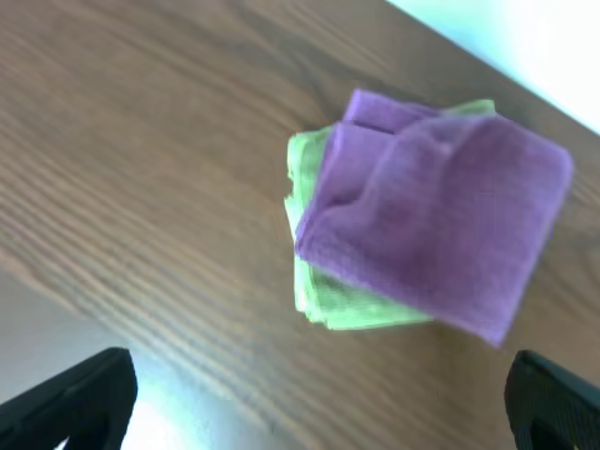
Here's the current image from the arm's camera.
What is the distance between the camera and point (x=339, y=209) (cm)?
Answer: 23.8 centimetres.
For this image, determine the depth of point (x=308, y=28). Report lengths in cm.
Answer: 34.7 centimetres.
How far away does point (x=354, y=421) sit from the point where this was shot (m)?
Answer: 0.294 metres.
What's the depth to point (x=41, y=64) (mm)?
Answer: 324 millimetres.
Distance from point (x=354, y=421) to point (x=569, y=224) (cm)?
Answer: 24.3 centimetres.
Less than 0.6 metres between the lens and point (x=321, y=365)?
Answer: Yes.
